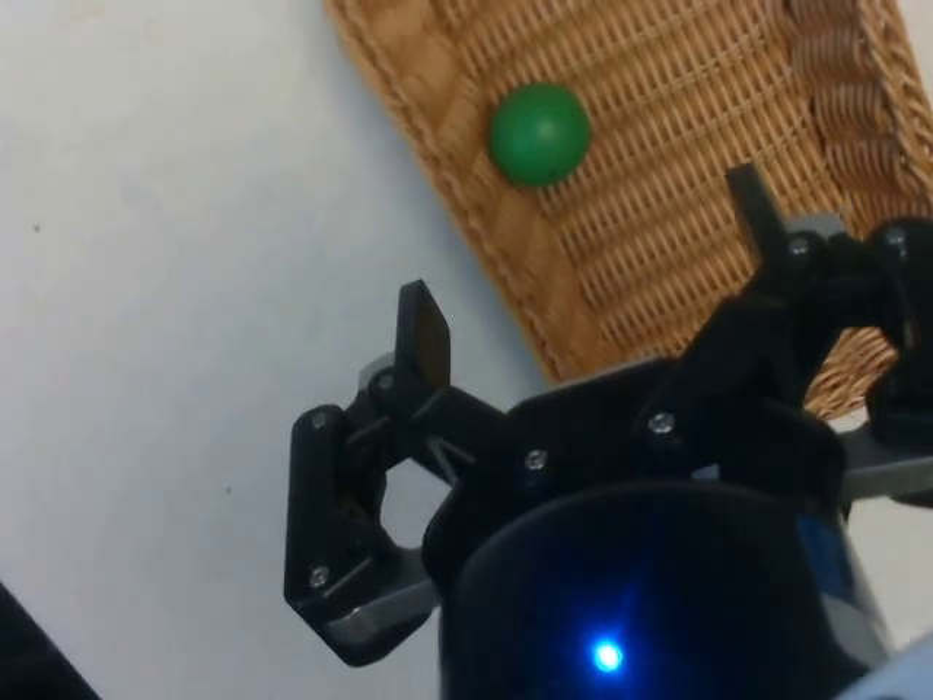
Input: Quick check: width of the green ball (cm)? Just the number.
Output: 4.4
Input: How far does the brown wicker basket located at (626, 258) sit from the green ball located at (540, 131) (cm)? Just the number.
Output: 9.1
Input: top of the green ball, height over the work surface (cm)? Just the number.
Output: 4.4
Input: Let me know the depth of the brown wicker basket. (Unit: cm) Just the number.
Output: 43.9
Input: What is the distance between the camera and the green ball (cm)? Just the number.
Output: 37.7
